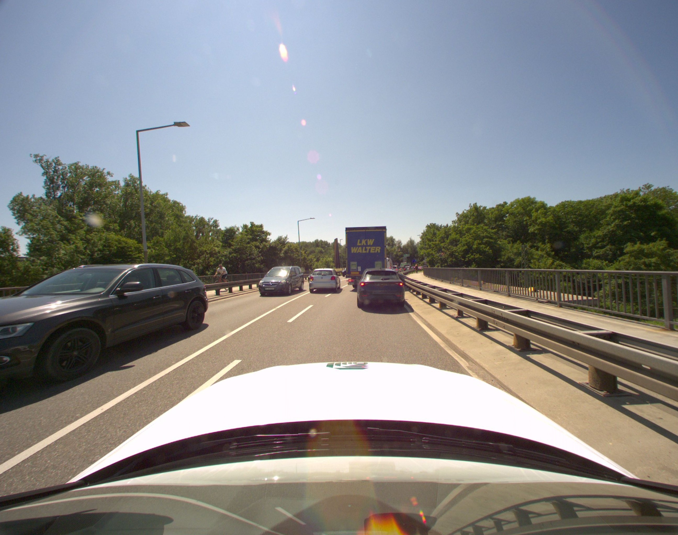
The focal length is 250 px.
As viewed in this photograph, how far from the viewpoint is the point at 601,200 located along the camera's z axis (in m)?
55.0

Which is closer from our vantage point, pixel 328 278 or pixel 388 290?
pixel 388 290

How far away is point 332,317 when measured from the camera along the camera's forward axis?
24.4 feet

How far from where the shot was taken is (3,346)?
10.8ft

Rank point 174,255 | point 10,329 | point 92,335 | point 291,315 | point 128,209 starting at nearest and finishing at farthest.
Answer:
1. point 10,329
2. point 92,335
3. point 291,315
4. point 174,255
5. point 128,209

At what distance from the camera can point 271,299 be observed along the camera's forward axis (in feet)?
39.8

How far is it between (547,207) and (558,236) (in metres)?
10.2

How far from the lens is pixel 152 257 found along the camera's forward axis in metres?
38.9

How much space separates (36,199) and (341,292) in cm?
6930

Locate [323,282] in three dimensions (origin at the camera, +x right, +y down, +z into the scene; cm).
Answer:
(-119, 93, 1476)

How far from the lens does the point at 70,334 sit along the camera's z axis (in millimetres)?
3570

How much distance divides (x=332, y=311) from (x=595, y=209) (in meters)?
73.2

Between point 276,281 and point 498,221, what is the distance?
6551 cm

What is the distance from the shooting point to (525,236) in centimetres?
6231

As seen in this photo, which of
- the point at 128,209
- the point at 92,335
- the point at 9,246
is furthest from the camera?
the point at 128,209

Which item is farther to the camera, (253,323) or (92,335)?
(253,323)

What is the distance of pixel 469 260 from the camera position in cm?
4697

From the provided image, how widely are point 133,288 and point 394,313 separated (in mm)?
6661

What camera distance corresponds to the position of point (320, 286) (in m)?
14.7

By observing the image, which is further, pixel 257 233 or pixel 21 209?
pixel 21 209

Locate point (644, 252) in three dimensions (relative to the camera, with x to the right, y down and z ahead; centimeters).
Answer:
(4267, -187, 3604)

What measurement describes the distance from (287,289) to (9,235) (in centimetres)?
3719

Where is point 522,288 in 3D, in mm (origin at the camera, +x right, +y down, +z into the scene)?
(5786, 725, 8199)
